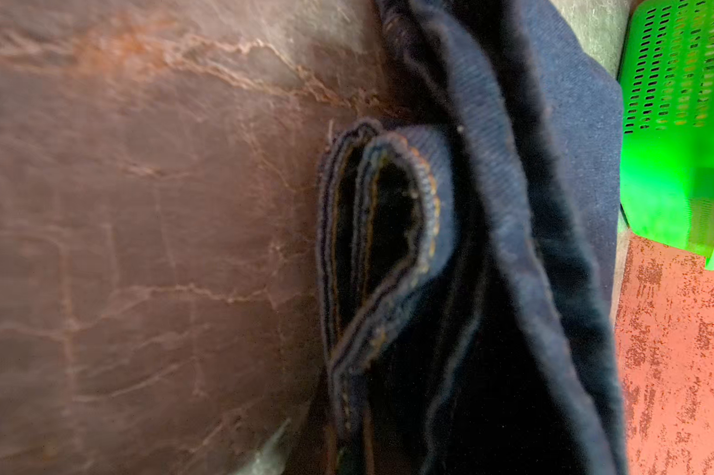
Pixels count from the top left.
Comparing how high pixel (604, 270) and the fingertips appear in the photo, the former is higher.
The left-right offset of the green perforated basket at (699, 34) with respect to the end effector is 334 millimeters to the right.
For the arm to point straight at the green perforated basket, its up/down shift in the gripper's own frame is 92 millimeters up.
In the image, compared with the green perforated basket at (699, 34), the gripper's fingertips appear lower.
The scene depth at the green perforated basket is 291 millimeters.
